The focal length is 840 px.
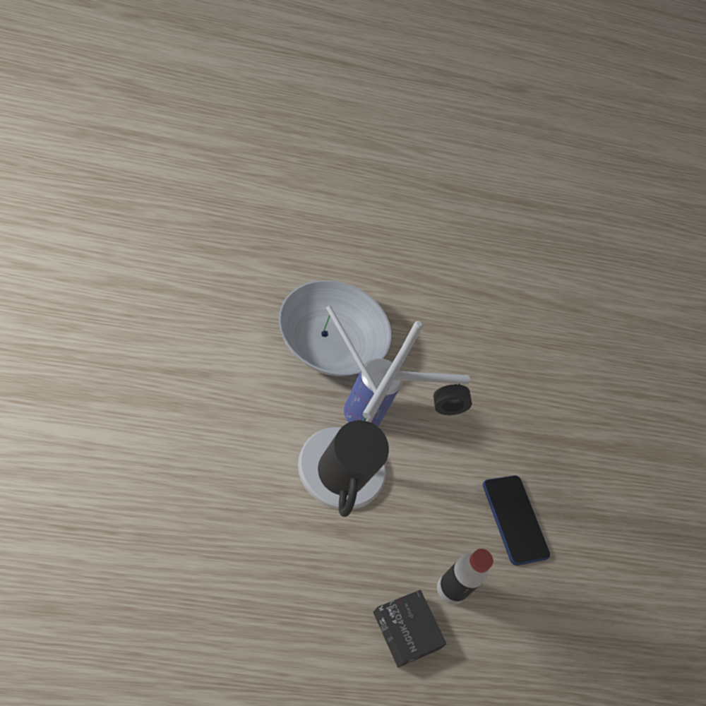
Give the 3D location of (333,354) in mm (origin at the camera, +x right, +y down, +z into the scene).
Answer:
(-33, 3, 1429)

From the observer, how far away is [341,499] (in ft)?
3.343

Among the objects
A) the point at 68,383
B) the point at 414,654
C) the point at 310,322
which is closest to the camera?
the point at 414,654

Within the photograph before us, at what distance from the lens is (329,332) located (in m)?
1.453

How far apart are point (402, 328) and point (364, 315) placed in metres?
0.082

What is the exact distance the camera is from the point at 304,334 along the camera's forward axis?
143.7 centimetres

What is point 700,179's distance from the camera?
6.542ft

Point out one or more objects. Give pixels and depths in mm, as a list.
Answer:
- box (409, 628): 1168 mm

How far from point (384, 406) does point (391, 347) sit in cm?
19.6

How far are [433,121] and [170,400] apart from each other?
931 mm

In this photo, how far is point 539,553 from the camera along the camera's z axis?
4.295 ft

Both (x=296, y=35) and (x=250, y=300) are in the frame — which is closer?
(x=250, y=300)

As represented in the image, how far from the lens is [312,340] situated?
1434 mm

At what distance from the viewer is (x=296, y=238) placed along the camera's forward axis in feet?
5.125

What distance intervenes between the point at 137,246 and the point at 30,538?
546 millimetres

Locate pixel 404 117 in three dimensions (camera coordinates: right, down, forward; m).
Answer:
(0.114, -0.518, 1.844)

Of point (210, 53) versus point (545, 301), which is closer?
point (545, 301)

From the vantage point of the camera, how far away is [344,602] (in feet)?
3.918
